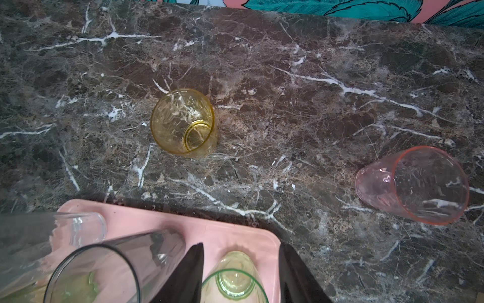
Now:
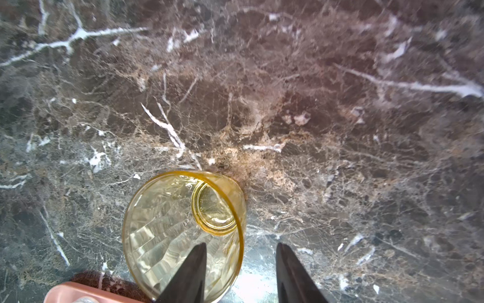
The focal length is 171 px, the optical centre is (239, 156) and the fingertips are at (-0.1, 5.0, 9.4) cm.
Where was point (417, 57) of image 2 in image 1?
[309, 64]
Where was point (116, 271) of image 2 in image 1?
[119, 191]
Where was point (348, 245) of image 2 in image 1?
[277, 161]
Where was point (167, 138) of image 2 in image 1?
[168, 100]
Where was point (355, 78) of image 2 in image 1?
[280, 72]
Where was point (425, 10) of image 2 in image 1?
[311, 43]
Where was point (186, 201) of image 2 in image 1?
[178, 138]
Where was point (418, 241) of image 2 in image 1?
[314, 157]
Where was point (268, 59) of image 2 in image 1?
[234, 59]
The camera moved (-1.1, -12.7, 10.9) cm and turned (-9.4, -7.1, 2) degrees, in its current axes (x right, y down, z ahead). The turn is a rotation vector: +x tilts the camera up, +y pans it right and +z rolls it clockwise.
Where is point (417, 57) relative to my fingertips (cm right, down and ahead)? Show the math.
In image 1: (309, 64)
Lens distortion: small
Without the rotation = (309, 64) rotated by (9.4, 7.1, -2) degrees = (341, 13)
Disparity in x = 341 - 417 = -76 px
Pixels from centre = 341 - 239 = 102 px
Depth = (focal length · move right - pixels from centre · move ahead) / disparity = (171 · (-1.1) - 102 · 10.9) / (-76) = (-188.1 - 1111.8) / (-76) = -1299.9 / (-76) = 17.1 cm
Right of the camera ≈ 17.8 cm
Down from the camera ≈ -9.3 cm
From the fingertips = (right, down, depth) - fingertips = (17.8, -9.3, 17.1) - (-0.1, 5.0, 9.4) = (17.9, -14.3, 7.7) cm
If I closed now, would that point be between the fingertips? no
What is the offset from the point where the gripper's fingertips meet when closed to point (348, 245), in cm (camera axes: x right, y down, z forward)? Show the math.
In image 1: (277, 161)
Lens distortion: small
Without the rotation = (277, 161) rotated by (9.4, 7.1, -2) degrees = (300, 131)
Disparity in y = 131 - 245 = -114 px
Pixels from centre = 131 - 156 = -25 px
Depth = (focal length · move down - pixels from centre · move ahead) / disparity = (171 · (-12.7) - (-25) · 10.9) / (-114) = (-2171.7 - (-272.5)) / (-114) = -1899.2 / (-114) = 16.7 cm
Right of the camera ≈ 10.7 cm
Down from the camera ≈ 8.1 cm
From the fingertips = (right, down, depth) - fingertips = (10.7, 8.1, 16.7) - (-0.1, 5.0, 9.4) = (10.8, 3.1, 7.3) cm
If I closed now, would that point be between the fingertips? no
